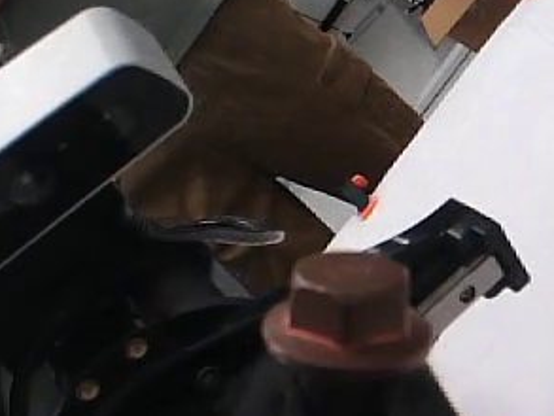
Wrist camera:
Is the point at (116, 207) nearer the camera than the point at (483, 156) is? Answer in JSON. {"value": true}
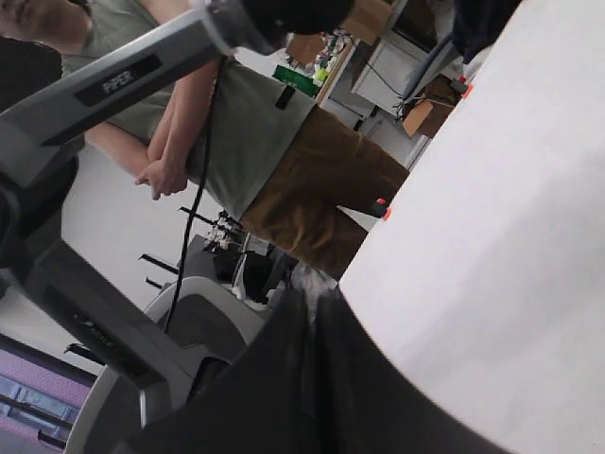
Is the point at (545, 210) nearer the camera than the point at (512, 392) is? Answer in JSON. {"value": false}
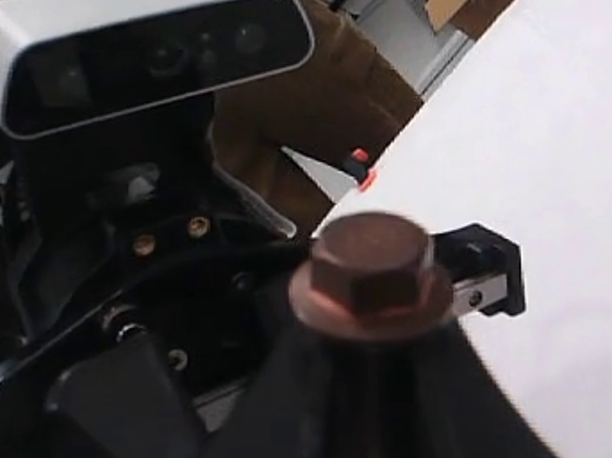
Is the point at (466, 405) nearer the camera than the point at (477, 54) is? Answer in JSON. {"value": true}
